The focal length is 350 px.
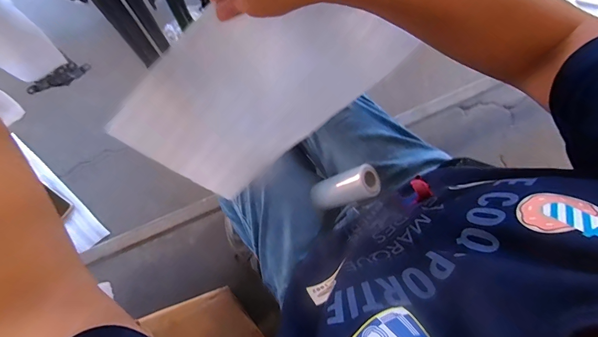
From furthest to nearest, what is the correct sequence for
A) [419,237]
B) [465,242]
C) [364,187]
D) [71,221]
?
1. [71,221]
2. [364,187]
3. [419,237]
4. [465,242]

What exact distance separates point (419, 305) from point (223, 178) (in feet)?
0.895

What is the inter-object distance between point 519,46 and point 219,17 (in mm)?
252

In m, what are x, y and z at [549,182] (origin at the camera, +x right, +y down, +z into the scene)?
(0.170, 0.010, 0.234)

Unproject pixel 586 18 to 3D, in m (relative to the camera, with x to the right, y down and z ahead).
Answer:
(0.218, -0.113, 0.261)

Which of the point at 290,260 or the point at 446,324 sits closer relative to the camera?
the point at 446,324

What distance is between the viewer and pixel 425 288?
0.724 feet

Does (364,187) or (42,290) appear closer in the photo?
(42,290)

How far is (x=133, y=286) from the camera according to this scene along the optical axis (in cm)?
82.3

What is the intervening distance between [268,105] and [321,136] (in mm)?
156

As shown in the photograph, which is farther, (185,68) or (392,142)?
(392,142)

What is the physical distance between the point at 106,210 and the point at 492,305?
3.002ft

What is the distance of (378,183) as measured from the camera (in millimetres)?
497

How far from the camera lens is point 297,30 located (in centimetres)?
33.4

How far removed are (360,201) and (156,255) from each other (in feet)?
2.030

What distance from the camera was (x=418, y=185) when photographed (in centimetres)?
37.2

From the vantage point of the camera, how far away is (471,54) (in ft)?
0.973

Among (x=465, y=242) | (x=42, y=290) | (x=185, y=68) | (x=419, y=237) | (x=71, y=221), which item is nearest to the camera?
(x=42, y=290)

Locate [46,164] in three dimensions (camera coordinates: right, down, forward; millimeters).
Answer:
(-644, -11, 882)

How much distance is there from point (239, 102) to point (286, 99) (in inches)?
1.99

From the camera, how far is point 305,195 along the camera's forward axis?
0.533 meters

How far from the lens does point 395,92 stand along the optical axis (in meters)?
1.026

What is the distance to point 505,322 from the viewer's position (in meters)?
0.173
